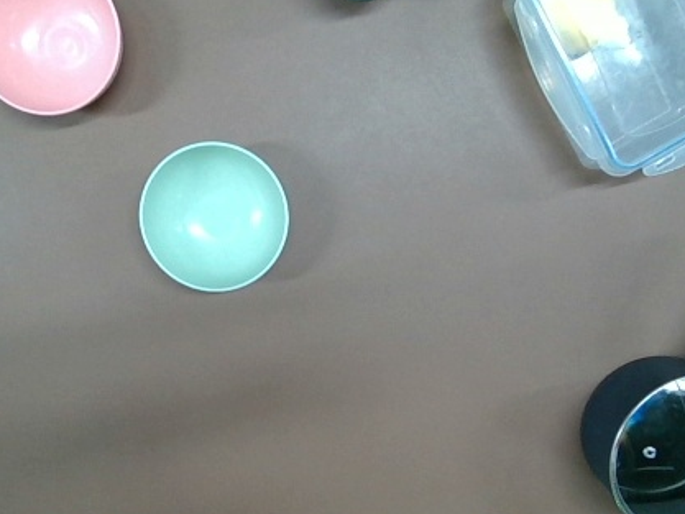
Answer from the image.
Q1. What is the true 3D distance from the spot at pixel <165, 398> to the spot at pixel <265, 475>?
A1. 13.5cm.

Q2. What is the true 3D distance from the spot at pixel <270, 10> to the spot at pixel <235, 455>?
A2. 44.8cm.

Q3. What is the true 3D distance from the spot at pixel <291, 304> to the spot at pixel <376, 197>?
A3. 13.7cm.

Q4. Distance of the spot at pixel <270, 10> from camera < 100cm?
A4. Yes.

Q5. What's the depth of the spot at pixel <291, 304> in this frame?
A5. 64.7cm.

Q6. Tell me the distance from the viewpoint to the spot at pixel <376, 197>.
A6. 63.6cm.

Q7. Estimate how far from the lens the spot at pixel <265, 475> is.
A7. 66.7cm.

